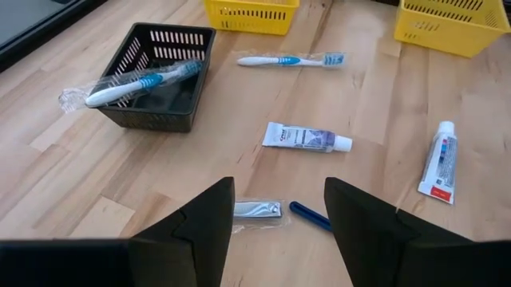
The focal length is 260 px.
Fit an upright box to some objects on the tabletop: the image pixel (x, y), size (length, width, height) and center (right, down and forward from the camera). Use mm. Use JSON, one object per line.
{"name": "white toothpaste tube", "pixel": [437, 181], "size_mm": [92, 37, 23], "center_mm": [209, 17, 291]}
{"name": "white toothpaste tube", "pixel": [277, 135], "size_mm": [97, 30, 20], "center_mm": [59, -2, 301]}

